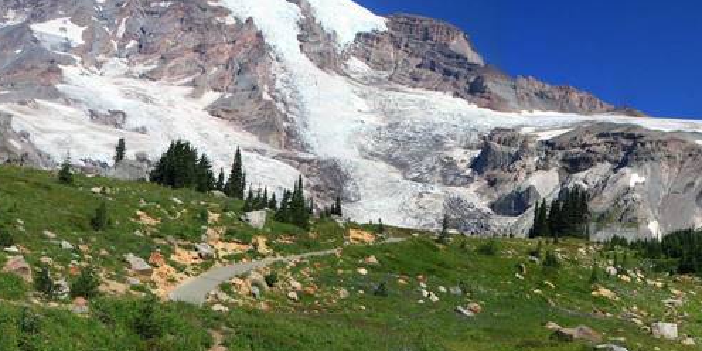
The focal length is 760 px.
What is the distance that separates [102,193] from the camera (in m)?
56.7

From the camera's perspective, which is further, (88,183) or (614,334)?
(88,183)

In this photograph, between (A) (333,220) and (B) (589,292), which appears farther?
(A) (333,220)

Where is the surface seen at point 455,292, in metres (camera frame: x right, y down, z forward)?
(6.95, 7.78, 50.19)

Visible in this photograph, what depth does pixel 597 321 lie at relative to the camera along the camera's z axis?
152ft

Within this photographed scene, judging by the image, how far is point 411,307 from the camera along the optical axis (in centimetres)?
4320

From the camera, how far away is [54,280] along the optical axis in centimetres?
3092

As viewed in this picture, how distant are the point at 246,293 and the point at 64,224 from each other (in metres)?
11.7

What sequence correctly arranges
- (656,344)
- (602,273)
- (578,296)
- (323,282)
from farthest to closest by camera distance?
(602,273) > (578,296) > (323,282) > (656,344)

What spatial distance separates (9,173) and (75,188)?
5.36m

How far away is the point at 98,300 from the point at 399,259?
3564 centimetres

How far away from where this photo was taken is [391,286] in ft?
156

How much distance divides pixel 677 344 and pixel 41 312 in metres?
29.9

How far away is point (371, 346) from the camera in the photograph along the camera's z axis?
88.9ft

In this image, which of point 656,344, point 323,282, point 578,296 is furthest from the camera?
point 578,296

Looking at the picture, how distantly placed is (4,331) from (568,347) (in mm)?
23902

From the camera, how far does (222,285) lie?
125ft

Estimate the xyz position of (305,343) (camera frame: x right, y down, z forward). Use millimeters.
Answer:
(-1524, 5623, 25535)

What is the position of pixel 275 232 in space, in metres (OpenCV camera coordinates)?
(-5.83, 4.45, 59.07)

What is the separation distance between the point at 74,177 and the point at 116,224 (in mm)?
21021

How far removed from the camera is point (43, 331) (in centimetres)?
1908

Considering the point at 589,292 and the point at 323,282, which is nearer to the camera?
the point at 323,282

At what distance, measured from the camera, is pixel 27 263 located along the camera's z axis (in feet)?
108
